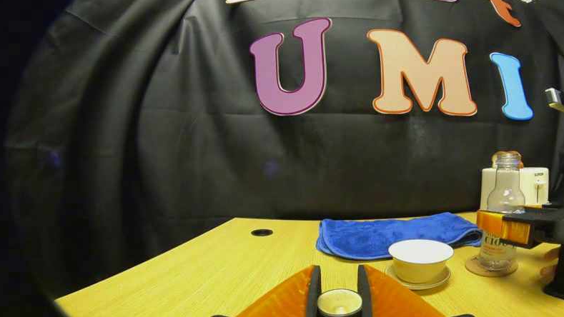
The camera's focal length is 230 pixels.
[request] Kindly provide the distance between the spot at 434,38 and the spot at 295,300.
1: 84.0 cm
2: 51.9 cm
[reply] 1: 84.0 cm
[request] Kindly provide the distance between the spot at 359,230 and the spot at 357,225.
1: 1.9 cm
2: 3.5 cm
3: 1.0 cm
[reply] 2: 3.5 cm
[request] Kindly provide the distance between the spot at 328,310 and the spot at 254,123.
1: 98.0 cm
2: 62.1 cm
[reply] 2: 62.1 cm
[request] Need depth of the spot at 328,310 from the camera.
1: 19.3 cm
2: 9.2 cm
[reply] 2: 9.2 cm
[request] depth from camera for the spot at 359,230
1: 40.3 cm
2: 57.8 cm
[reply] 1: 40.3 cm
[request] How far away from the viewer does the spot at 434,38 sit?
1: 53.1 cm
2: 99.2 cm
[reply] 1: 53.1 cm
[request] Depth to the spot at 429,231, please.
1: 34.5 cm
2: 20.1 cm
[reply] 1: 34.5 cm
